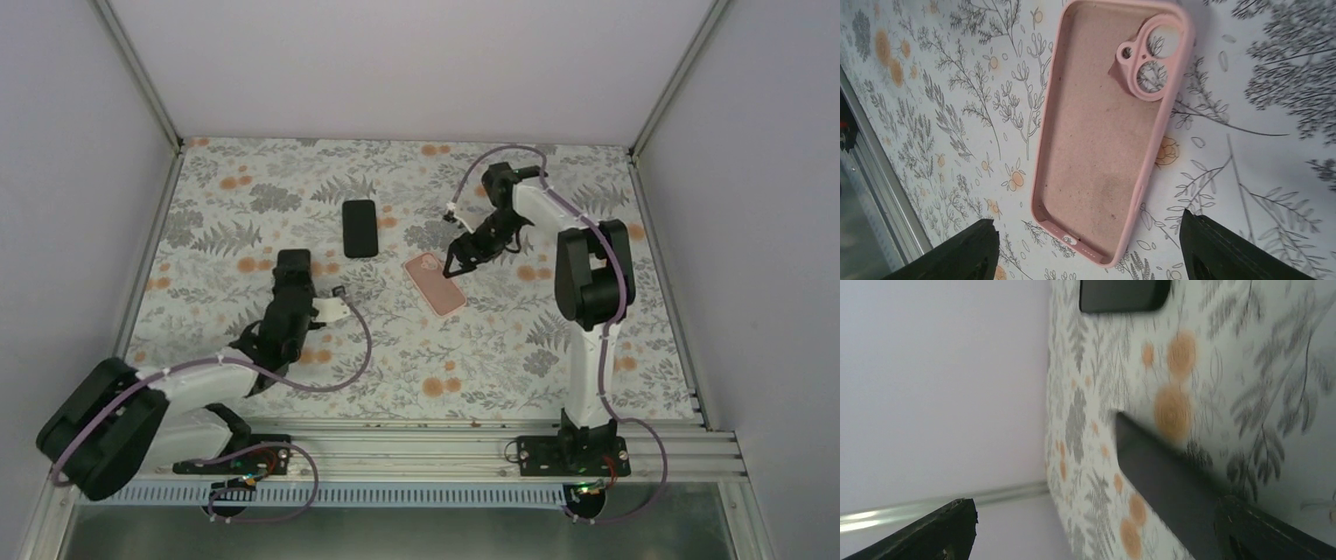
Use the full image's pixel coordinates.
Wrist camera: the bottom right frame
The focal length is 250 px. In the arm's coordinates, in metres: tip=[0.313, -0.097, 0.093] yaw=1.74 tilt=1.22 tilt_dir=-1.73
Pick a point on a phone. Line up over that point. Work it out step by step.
Phone: at (1167, 472)
Going straight down, the gripper lands at: (1262, 477)
Offset right in the image ≈ -0.056 m
Offset up in the image ≈ -0.014 m
Image right, in the arm's axes = (cos(yaw), sin(yaw)) = (cos(1.74), sin(1.74)) = (-0.168, 0.986)
Image up, in the arm's axes = (-sin(yaw), cos(yaw)) = (-0.986, -0.168)
Move = offset right × image right + offset up × image up = -0.056 × (-0.168, 0.986) + (-0.014) × (-0.986, -0.168) = (0.023, -0.053) m
New position = tip + move = (0.313, -0.097) + (0.023, -0.053) = (0.336, -0.150) m
Length of the move = √(0.023² + (-0.053)²) = 0.058 m
Already lined up (within 0.02 m)? 0.058 ≥ 0.02, so no
